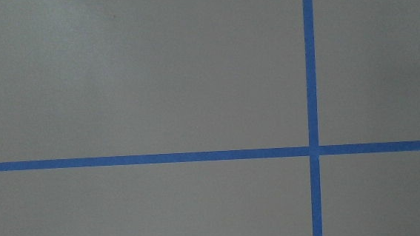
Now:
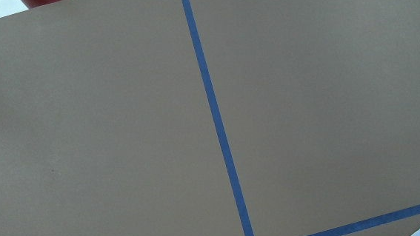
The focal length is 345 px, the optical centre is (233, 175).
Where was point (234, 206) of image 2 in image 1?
[304, 95]
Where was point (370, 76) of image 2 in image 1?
out of view
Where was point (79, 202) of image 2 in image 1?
[140, 58]
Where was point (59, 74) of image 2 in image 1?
out of view
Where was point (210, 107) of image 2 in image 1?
out of view
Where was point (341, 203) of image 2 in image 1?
out of view
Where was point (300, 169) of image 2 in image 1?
[388, 69]
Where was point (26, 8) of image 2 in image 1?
out of view
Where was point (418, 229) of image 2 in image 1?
out of view
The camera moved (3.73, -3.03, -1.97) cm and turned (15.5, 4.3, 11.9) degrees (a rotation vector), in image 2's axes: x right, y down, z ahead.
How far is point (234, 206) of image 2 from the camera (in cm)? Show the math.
Match in image 1: (304, 95)
Lens distortion: small
Without the rotation = (304, 95) rotated by (-15.5, -4.3, -11.9) degrees = (268, 180)
Disparity in x = 268 - 234 = 34 px
Pixels from centre = 268 - 233 = 35 px
Depth = (focal length * move right - pixels from centre * move ahead) / disparity = (345 * 3.73 - 35 * (-1.97)) / 34 = (1286.85 - (-68.95)) / 34 = 1355.8 / 34 = 39.9 cm
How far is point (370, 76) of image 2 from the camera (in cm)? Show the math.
Match in image 1: out of view, so can't triangulate
Depth by eye: about 42.6 cm
